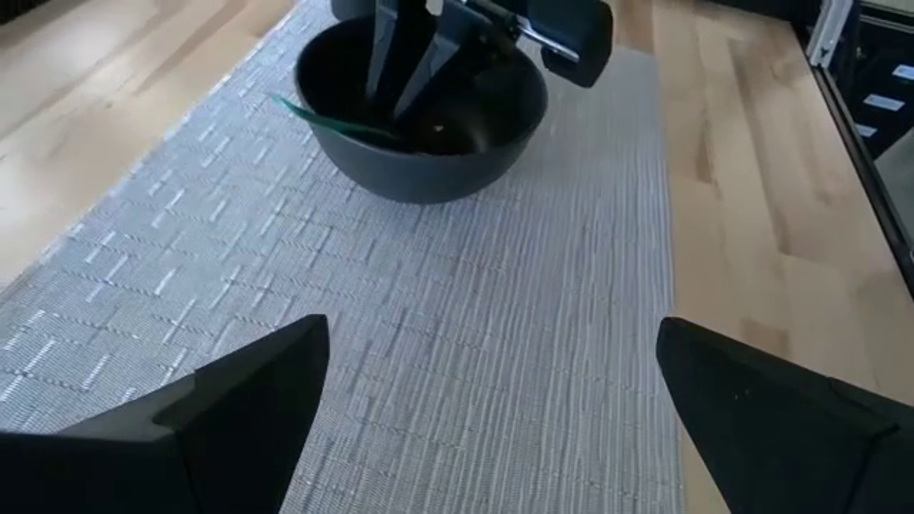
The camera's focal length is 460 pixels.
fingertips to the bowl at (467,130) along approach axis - 258 mm
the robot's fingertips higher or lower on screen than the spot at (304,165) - lower
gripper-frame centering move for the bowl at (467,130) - 6 mm left, then 30 mm up
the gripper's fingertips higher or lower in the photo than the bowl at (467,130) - lower
